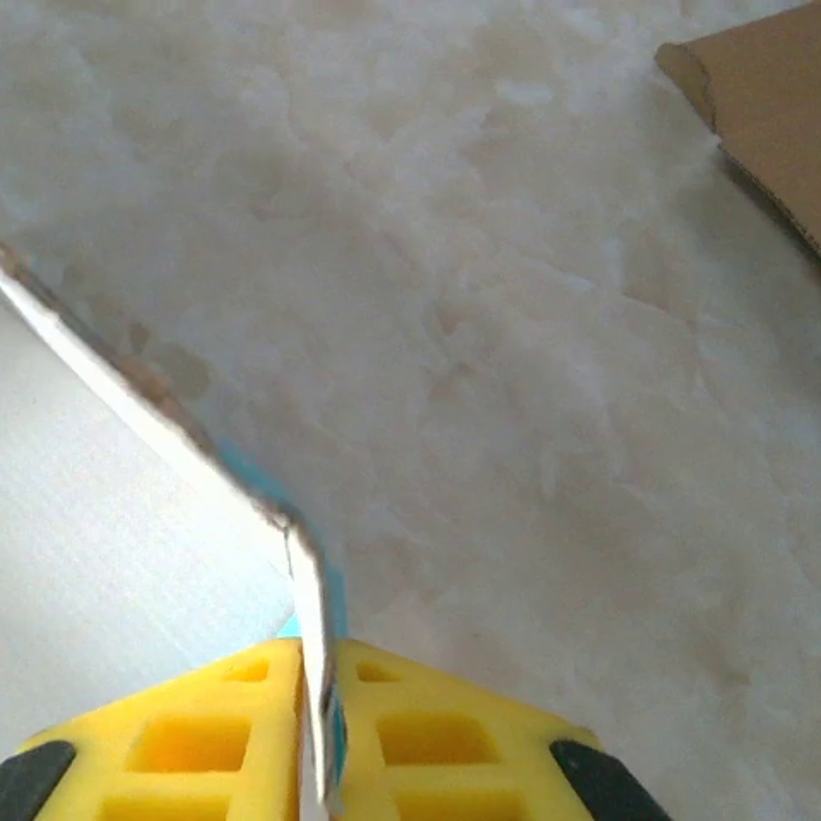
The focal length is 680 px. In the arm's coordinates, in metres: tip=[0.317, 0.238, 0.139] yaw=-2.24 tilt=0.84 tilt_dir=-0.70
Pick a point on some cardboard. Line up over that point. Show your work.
Cardboard: pixel (773, 81)
Spot straight below the gripper: (297, 682)
Gap right in the picture: about 0.215 m
Gap up in the picture: about 0.252 m
Picture right, in the arm's axes = (cos(yaw), sin(yaw)) = (cos(-2.24), sin(-2.24)) = (-0.620, -0.784)
Picture up, in the arm's axes = (-sin(yaw), cos(yaw)) = (0.784, -0.620)
Move = gap right * picture right + gap up * picture up = 0.215 * (-0.620, -0.784) + 0.252 * (0.784, -0.620) = (0.064, -0.325) m
Goal = tip + move = (0.317, 0.238) + (0.064, -0.325) = (0.381, -0.087) m
Length of the move = sqrt(0.064^2 + (-0.325)^2) = 0.331 m
Lined up to begin with (within 0.02 m)? 0.331 >= 0.02, so no
